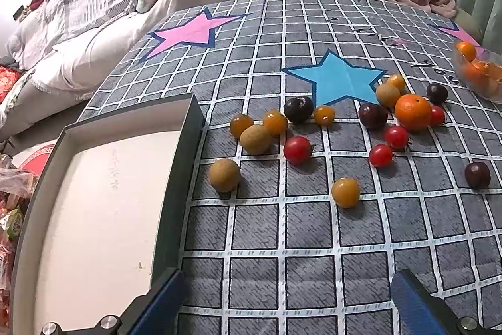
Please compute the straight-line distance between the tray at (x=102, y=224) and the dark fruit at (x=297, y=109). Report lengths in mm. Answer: 214 mm.
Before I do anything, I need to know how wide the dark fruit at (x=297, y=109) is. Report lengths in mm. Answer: 28 mm.
